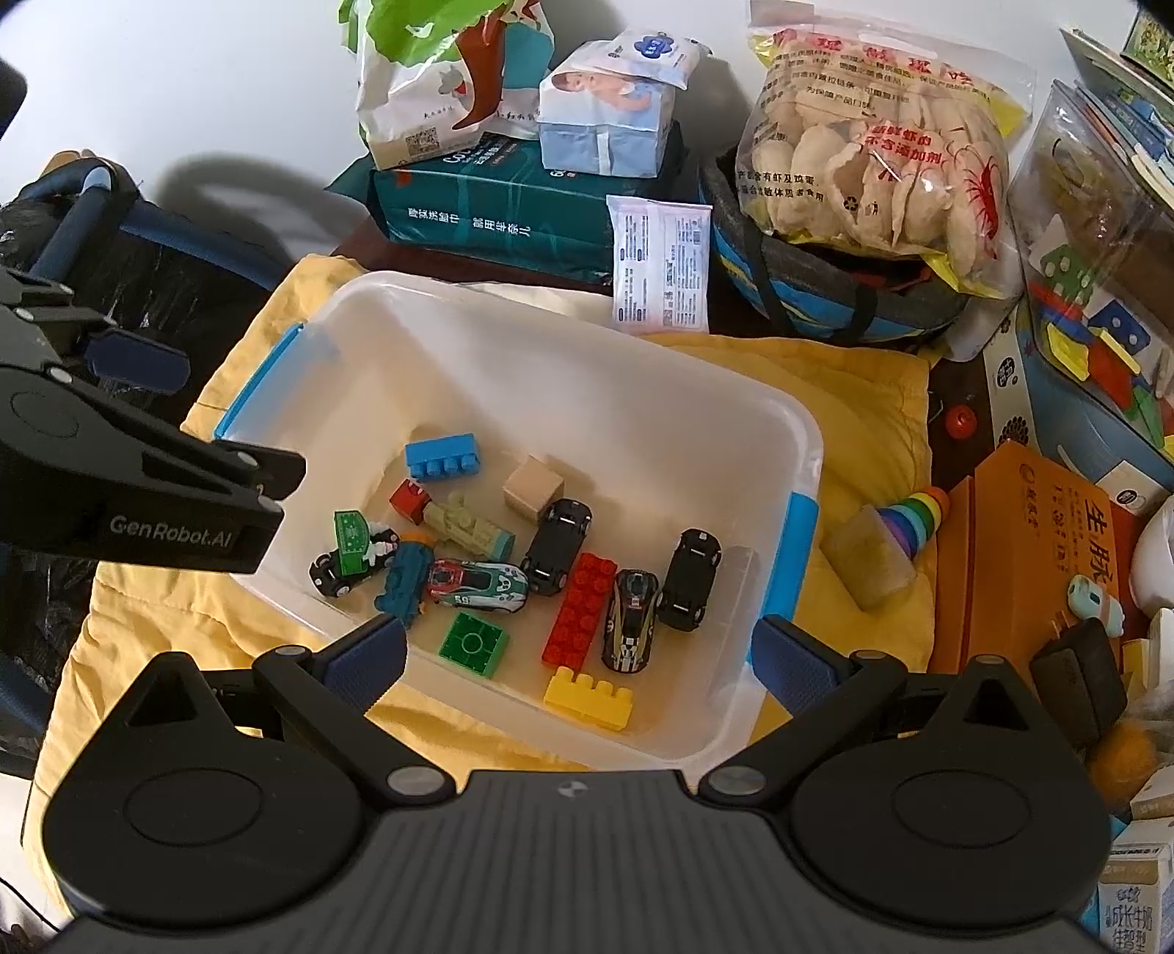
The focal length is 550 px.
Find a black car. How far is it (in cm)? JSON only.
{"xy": [564, 521], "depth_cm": 35.1}
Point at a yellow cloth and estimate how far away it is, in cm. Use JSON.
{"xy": [866, 398], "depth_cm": 39.7}
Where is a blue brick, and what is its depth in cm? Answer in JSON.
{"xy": [438, 459], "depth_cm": 36.1}
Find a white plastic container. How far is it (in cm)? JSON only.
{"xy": [666, 442], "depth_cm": 30.4}
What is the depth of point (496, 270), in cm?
48.9
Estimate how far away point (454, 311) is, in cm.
27.8
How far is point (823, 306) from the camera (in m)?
0.363
